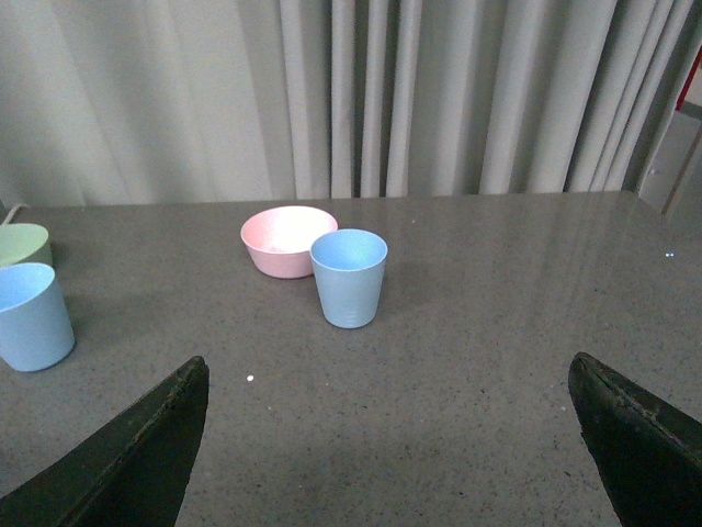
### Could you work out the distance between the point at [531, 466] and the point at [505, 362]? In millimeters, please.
I'd say 104 millimeters.

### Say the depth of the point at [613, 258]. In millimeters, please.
Maybe 556 millimeters.

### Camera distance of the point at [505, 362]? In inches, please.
Around 16.0 inches.

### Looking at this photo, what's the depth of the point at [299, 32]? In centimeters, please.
Maybe 56.1 centimeters.

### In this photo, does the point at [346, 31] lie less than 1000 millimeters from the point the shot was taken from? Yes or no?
yes

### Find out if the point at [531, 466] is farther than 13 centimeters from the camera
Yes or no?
yes

